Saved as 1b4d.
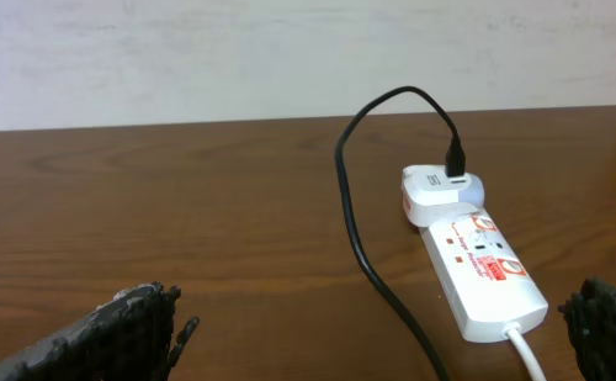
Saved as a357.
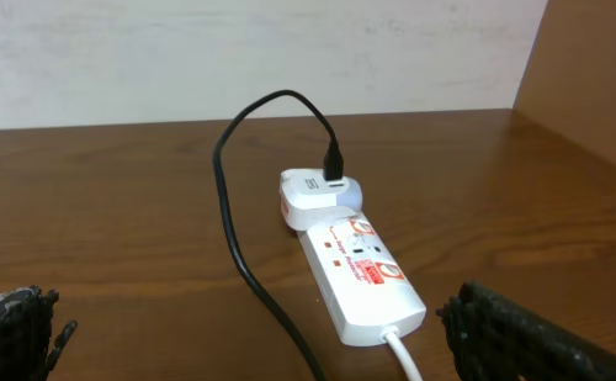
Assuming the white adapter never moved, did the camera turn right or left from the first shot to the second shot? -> right
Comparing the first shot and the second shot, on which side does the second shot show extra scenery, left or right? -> right
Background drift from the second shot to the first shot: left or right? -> right
